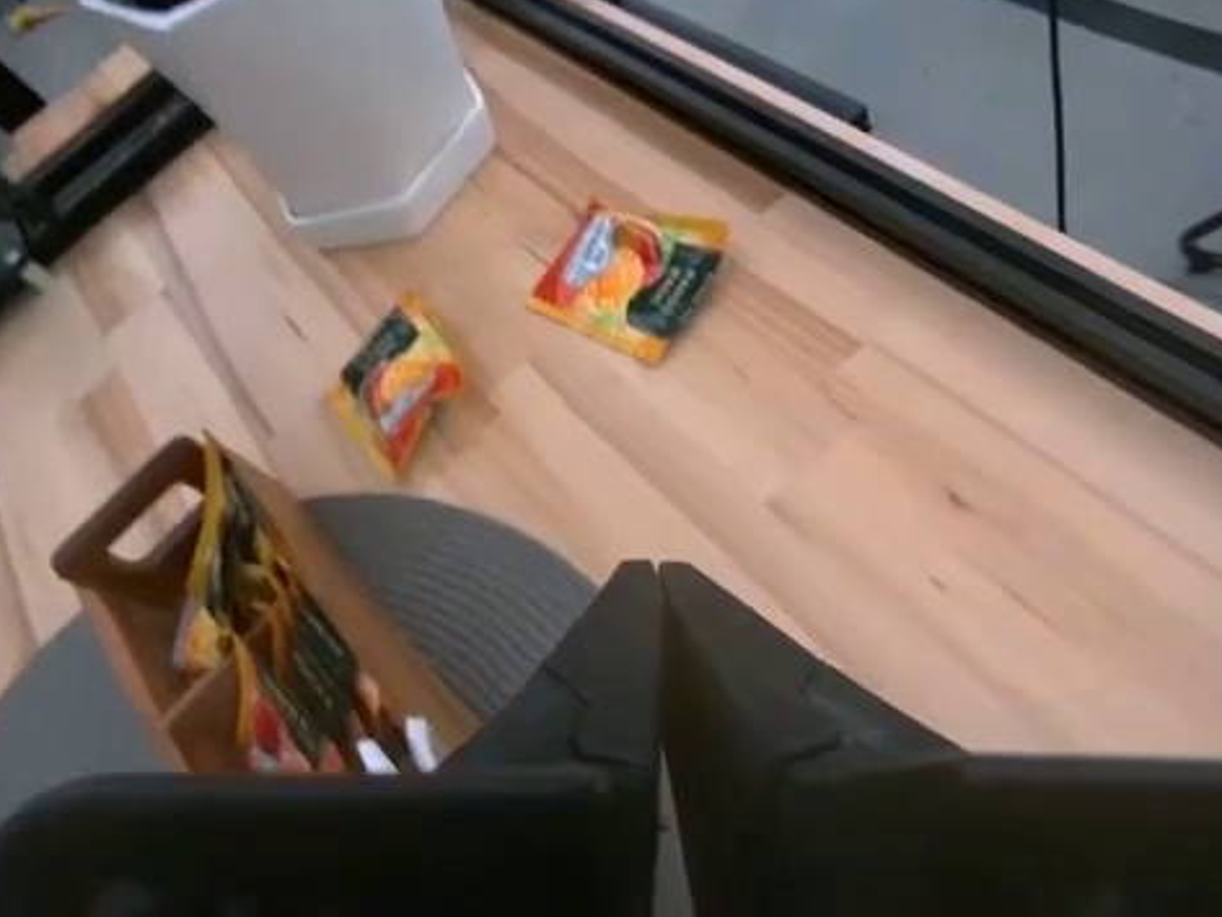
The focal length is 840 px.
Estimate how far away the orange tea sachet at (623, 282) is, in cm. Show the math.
Actual span: about 6.0 cm
Endpoints: (596, 337), (658, 215)
Span in pixels = sqrt((658 - 596)^2 + (337 - 215)^2) = 137 px
Depth = focal length * actual span / span in pixels = 840 * 6.0 / 137 = 36.8 cm
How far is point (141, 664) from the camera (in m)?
0.30
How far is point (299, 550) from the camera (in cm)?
29.1
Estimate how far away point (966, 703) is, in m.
0.25
